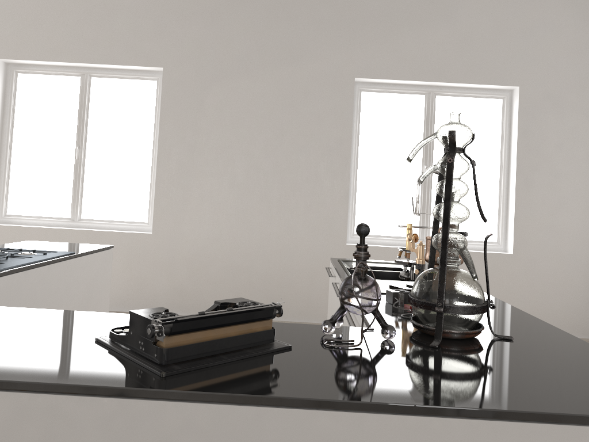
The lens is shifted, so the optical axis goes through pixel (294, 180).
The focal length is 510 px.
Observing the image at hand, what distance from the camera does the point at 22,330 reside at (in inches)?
50.3

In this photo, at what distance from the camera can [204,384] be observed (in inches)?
38.7

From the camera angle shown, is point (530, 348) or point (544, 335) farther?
point (544, 335)

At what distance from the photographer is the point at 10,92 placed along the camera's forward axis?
559cm

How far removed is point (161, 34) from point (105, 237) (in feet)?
7.37

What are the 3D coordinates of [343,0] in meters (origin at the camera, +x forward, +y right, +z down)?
(5.45, 0.53, -1.92)

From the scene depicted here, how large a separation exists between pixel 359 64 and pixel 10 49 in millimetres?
3743

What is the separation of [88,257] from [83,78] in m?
3.24

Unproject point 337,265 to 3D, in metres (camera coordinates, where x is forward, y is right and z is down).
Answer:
(3.01, 0.26, 0.50)

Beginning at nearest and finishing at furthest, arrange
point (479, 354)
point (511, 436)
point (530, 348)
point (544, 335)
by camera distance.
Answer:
point (511, 436) < point (479, 354) < point (530, 348) < point (544, 335)

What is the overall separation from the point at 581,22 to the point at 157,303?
5.39 metres

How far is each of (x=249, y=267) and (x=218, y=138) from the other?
1.39m

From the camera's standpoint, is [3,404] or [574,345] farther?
[574,345]

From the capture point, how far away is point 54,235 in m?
5.36

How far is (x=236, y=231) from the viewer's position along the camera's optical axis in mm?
5353

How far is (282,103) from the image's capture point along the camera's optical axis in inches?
213

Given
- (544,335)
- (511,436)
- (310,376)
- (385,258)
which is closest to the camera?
(511,436)

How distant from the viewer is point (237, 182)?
5377 mm

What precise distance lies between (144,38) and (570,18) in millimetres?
4564

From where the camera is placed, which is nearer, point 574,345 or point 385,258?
point 574,345

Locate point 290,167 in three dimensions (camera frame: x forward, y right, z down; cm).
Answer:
(538, -4, -14)

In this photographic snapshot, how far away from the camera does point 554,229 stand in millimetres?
5330

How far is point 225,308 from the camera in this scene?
1310 mm
